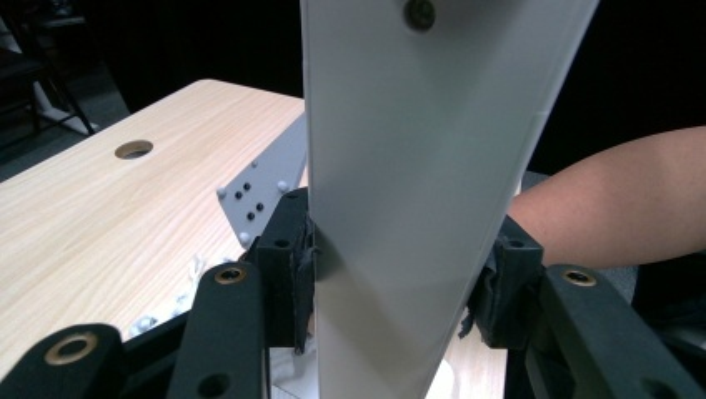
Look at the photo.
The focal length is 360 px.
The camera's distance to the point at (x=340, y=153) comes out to 74 mm.
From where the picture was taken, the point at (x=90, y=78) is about 2081 mm away.
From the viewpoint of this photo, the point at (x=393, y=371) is 127 mm away.
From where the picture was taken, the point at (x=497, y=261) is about 81 mm away.
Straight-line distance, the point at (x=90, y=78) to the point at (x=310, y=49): 2613 mm.
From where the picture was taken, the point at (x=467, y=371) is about 287 mm away.
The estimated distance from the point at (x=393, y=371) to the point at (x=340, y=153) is 90 mm.
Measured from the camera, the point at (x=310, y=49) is 63 mm away.
